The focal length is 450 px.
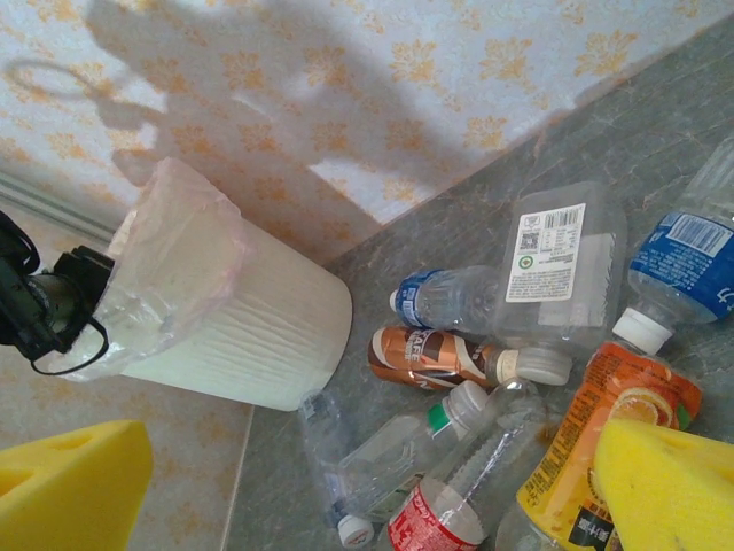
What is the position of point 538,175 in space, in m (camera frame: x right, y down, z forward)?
(0.181, -0.105, 0.485)

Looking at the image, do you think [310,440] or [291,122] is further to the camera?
[291,122]

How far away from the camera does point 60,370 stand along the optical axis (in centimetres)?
46.3

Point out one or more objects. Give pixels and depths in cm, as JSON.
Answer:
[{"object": "bin", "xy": [265, 333], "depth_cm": 54.8}, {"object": "red-labelled bottle", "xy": [442, 522], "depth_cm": 32.9}, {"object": "patterned wall", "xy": [380, 80], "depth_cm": 49.0}, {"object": "barcode bottle", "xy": [562, 258], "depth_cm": 35.4}, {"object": "brown-labelled bottle", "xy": [442, 358], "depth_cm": 41.3}, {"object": "blue-labelled bottle", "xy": [437, 299], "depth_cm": 42.5}]

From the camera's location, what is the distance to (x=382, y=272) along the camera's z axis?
0.631 meters

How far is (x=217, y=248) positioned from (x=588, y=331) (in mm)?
383

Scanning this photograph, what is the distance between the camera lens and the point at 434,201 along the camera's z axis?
61.2cm

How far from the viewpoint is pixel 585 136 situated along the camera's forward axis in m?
0.460

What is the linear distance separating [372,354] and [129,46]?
425 mm

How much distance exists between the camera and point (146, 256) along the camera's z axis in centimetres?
45.0

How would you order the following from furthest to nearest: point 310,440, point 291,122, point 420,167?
point 420,167 > point 291,122 > point 310,440

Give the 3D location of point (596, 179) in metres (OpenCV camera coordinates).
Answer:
(0.215, -0.088, 0.425)

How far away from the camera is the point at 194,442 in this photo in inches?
29.46

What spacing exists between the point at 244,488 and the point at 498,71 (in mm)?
653

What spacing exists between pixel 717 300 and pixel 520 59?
0.301 meters

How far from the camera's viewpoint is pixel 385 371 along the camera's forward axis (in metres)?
0.456

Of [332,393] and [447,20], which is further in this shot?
[332,393]

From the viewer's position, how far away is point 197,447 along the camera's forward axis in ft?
2.461
